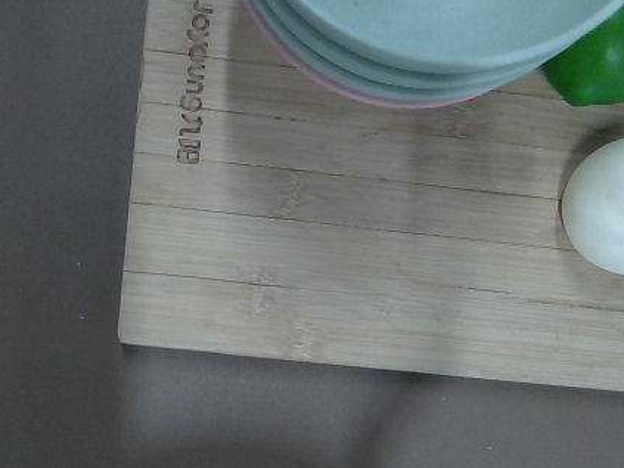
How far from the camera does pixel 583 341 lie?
1.066ft

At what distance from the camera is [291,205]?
1.008ft

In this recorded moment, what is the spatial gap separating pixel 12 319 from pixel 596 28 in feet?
0.92

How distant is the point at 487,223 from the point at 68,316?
7.87 inches

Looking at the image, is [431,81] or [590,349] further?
[590,349]

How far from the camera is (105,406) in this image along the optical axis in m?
0.32

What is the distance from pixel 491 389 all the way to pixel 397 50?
203 millimetres

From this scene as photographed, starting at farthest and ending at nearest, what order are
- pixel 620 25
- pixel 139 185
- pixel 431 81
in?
1. pixel 139 185
2. pixel 620 25
3. pixel 431 81

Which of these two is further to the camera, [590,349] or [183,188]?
[590,349]

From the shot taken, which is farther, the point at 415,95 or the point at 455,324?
the point at 455,324

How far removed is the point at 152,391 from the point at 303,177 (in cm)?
12.5

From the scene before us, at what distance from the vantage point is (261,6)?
0.730 ft

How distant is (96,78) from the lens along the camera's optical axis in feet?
1.02

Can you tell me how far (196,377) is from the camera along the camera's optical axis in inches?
12.76

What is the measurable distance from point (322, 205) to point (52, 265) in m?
0.13

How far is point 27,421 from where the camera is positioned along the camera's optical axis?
12.50 inches

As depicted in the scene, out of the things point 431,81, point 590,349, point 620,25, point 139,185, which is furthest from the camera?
point 590,349

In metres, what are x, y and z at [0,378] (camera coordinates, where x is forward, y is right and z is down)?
(0.315, -0.148, 0.069)

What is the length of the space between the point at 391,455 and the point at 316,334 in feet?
0.25

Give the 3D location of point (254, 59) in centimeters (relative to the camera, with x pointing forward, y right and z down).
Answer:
(30.2, -2.6, -7.7)

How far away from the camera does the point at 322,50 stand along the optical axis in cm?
21.5

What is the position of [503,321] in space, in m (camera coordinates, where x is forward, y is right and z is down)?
(0.321, 0.088, 0.040)

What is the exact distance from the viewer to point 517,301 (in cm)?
32.0
